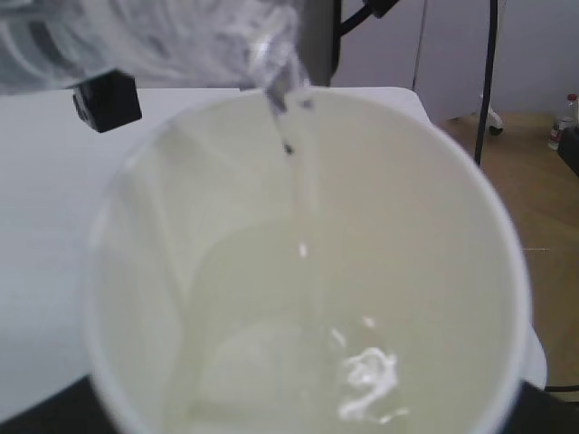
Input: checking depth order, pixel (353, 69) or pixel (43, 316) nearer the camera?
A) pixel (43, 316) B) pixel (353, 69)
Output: A) pixel (43, 316)
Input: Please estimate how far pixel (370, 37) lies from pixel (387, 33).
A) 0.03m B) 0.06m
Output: B) 0.06m
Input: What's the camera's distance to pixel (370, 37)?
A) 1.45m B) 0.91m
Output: A) 1.45m
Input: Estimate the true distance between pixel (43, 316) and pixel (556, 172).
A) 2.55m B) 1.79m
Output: B) 1.79m
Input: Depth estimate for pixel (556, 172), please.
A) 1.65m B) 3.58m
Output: A) 1.65m
